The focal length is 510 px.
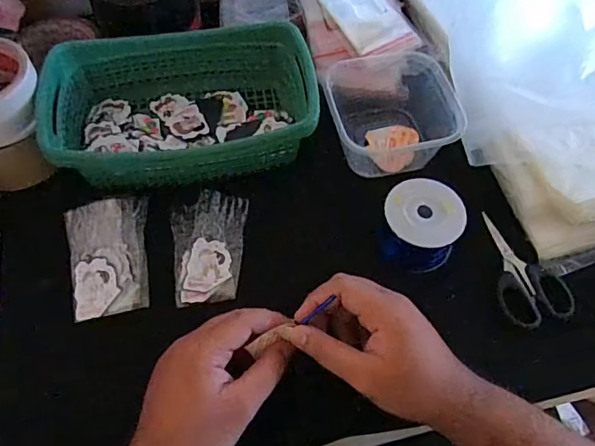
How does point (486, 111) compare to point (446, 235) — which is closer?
point (446, 235)

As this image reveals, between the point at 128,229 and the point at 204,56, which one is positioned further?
the point at 204,56

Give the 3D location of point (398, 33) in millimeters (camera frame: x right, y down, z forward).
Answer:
(105, -197, 528)

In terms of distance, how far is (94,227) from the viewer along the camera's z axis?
44.5 centimetres

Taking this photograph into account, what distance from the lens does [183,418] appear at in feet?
1.071

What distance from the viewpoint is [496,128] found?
48.0 cm

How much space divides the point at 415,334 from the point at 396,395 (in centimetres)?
4.3

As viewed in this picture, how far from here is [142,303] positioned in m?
0.427

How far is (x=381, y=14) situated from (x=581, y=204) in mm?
283

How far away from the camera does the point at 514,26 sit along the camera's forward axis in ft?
1.602

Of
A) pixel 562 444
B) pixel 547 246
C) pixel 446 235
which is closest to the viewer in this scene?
pixel 562 444

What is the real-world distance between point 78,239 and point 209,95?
0.668 feet

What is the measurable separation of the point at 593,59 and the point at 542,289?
0.705 feet

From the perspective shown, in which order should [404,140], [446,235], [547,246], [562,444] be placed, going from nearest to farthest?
[562,444]
[446,235]
[547,246]
[404,140]

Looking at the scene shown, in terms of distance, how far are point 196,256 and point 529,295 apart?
0.290 metres

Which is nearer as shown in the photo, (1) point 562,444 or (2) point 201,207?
(1) point 562,444

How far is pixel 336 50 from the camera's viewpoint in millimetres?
521

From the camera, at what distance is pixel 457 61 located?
0.507 meters

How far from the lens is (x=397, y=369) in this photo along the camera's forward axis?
0.344 m

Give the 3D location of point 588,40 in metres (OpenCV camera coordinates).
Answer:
(0.267, -0.167, 0.465)

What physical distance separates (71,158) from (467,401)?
1.228 feet

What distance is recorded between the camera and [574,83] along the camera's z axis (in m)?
0.459

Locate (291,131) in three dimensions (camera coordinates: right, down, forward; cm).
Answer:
(-0.6, -9.0, 50.0)
